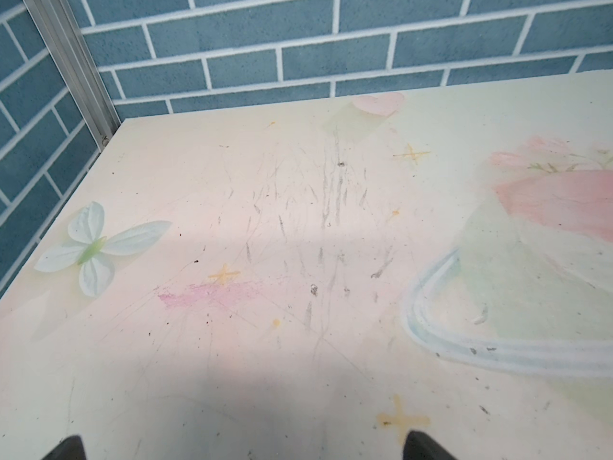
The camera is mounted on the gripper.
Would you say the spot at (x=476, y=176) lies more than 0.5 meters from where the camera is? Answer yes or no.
no
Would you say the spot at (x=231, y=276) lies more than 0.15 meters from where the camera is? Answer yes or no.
yes
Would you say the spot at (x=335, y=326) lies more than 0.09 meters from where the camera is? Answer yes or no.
yes
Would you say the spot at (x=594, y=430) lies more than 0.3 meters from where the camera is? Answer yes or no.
no
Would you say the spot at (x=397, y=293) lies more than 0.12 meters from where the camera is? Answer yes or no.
yes
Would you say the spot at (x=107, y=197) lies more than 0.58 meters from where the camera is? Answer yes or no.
no
